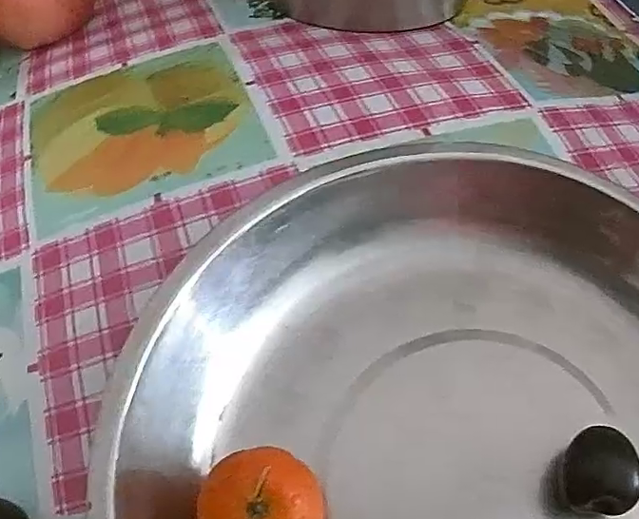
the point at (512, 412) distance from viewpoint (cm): 19
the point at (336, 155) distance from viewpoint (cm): 26
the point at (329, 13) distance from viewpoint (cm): 32
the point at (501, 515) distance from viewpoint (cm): 17
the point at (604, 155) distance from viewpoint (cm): 26
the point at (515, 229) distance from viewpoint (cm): 22
